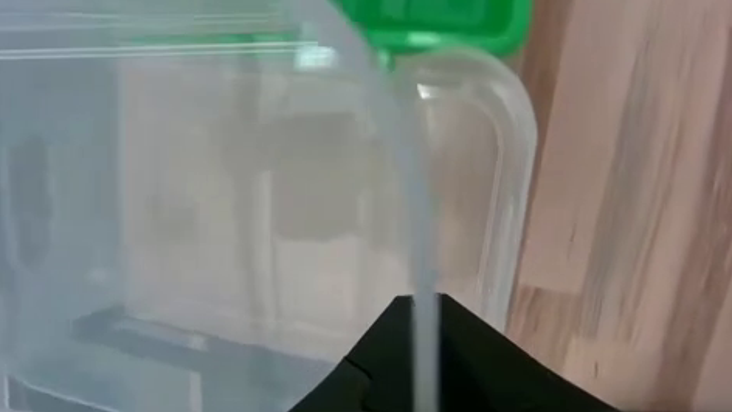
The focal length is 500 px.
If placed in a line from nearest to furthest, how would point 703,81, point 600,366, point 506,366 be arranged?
point 506,366
point 703,81
point 600,366

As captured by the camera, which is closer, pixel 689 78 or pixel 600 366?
pixel 689 78

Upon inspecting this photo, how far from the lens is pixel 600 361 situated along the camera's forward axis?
35.4cm

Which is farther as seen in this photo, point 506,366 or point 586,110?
point 586,110

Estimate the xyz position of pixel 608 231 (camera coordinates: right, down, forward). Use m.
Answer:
(0.166, 0.018, 0.340)

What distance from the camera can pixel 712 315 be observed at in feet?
1.075

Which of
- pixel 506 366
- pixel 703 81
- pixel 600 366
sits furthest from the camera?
pixel 600 366

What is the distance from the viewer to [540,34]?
0.334 m

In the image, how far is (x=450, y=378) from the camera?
7.9cm

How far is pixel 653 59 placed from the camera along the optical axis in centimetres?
31.6

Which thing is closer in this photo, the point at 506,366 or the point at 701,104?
the point at 506,366

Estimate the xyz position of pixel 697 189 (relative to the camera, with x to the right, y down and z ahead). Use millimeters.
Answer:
(214, -10, 320)

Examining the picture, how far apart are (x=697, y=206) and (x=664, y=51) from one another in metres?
0.101

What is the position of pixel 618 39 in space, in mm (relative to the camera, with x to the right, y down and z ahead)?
(160, -106, 321)

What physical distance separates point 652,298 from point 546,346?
7.9 centimetres

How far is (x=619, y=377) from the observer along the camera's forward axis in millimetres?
352

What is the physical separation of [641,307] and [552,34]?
0.195 metres

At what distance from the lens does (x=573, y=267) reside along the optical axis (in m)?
0.350

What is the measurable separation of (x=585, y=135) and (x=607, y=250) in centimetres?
8.0

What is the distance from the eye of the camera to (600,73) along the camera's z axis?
32.7cm

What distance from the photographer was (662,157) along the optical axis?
1.059 ft

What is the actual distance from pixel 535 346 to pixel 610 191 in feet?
0.408

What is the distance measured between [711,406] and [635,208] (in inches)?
5.93
